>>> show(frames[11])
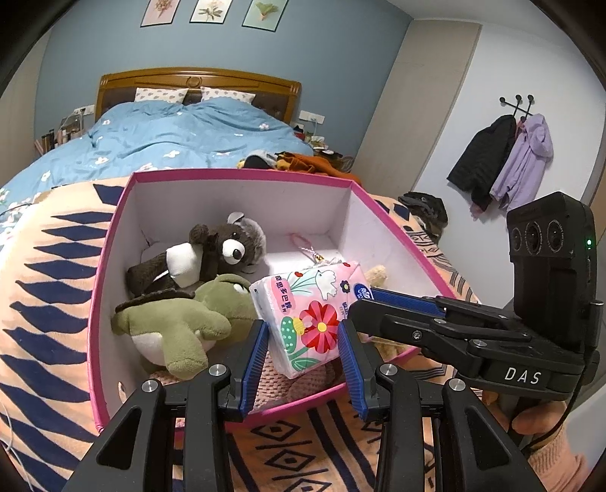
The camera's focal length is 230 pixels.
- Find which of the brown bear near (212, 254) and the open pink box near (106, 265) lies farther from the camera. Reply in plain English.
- the brown bear
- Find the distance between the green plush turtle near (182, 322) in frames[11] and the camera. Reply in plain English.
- That's 5.2 in.
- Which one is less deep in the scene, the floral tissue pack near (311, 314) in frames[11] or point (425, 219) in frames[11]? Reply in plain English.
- Going with the floral tissue pack near (311, 314) in frames[11].
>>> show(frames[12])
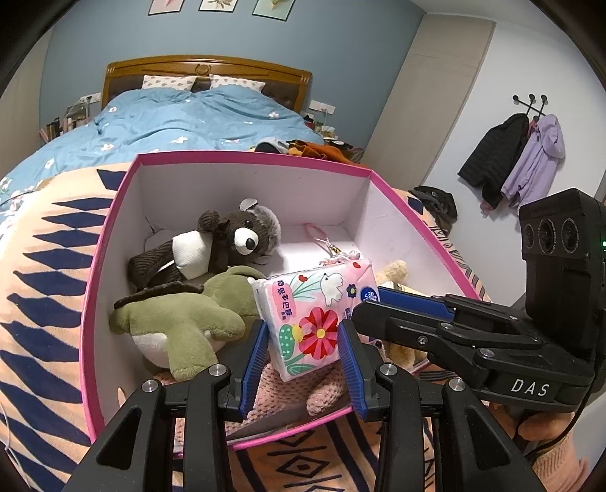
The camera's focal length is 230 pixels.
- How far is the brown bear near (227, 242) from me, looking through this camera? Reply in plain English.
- That's 8.2 in.
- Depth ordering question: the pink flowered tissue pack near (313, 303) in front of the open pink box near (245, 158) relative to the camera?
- Yes
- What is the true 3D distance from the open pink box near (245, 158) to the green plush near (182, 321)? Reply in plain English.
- 7.0 in or so.
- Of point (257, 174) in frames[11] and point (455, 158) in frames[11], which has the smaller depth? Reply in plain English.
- Pretty sure it's point (257, 174) in frames[11].
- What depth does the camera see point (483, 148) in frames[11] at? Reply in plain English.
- That's 39.1 in.
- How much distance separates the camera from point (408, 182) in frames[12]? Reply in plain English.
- Approximately 69.3 in.
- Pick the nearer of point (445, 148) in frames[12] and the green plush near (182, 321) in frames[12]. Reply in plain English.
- The closer one is the green plush near (182, 321) in frames[12].
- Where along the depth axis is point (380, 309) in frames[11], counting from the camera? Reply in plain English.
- Its depth is about 4.5 in.
